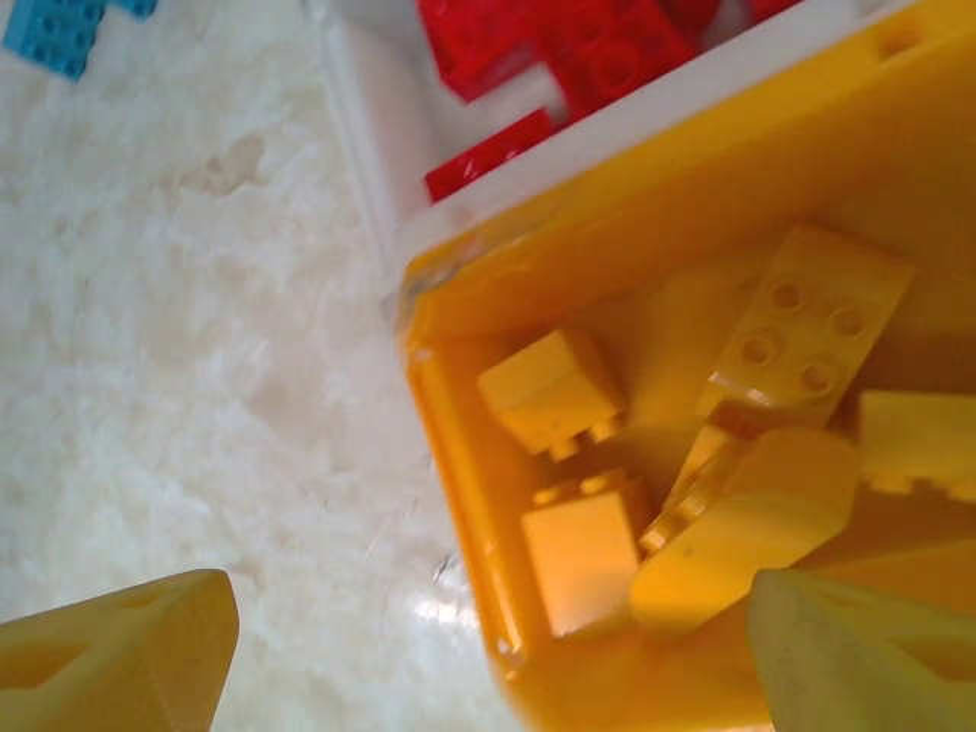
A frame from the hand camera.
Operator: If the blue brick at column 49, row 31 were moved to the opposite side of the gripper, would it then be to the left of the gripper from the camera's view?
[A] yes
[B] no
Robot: B
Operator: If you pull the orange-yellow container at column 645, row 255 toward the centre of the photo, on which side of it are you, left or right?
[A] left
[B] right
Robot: A
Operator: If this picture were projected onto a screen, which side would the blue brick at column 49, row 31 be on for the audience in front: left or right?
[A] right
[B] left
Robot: B
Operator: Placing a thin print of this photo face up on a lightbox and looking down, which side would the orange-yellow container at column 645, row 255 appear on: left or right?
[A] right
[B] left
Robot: A
